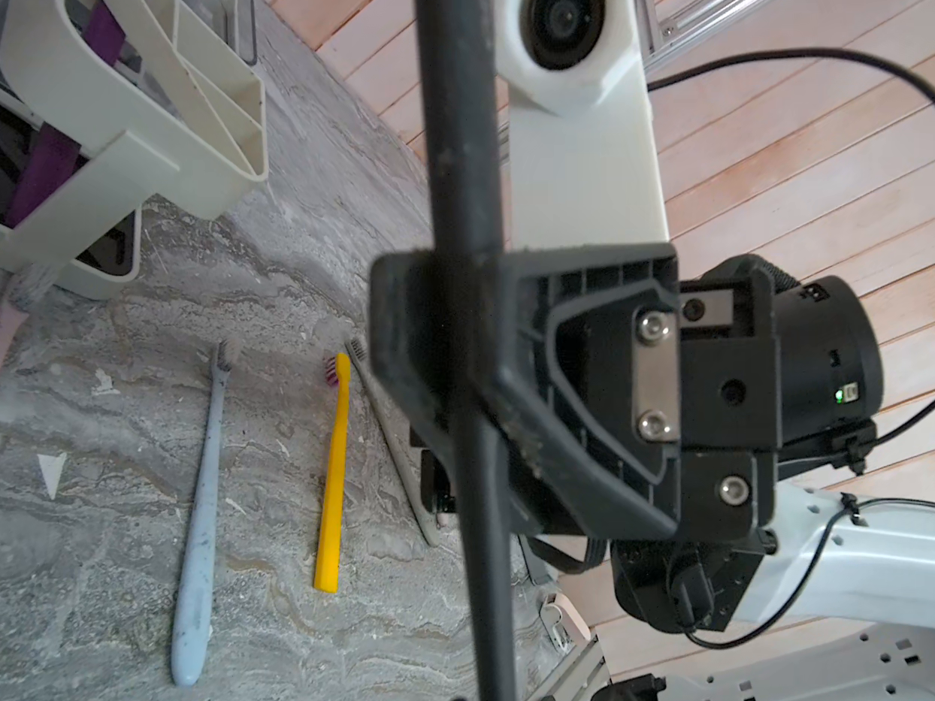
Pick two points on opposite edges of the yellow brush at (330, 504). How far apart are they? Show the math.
Physical size ≈ 17.1 cm
Edge pixels: (325, 591), (339, 353)
Apparent size = sqrt((339 - 325)^2 + (591 - 353)^2) = 238 px
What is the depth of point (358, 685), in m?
0.319
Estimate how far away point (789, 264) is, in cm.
69.8
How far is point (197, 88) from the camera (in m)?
0.208
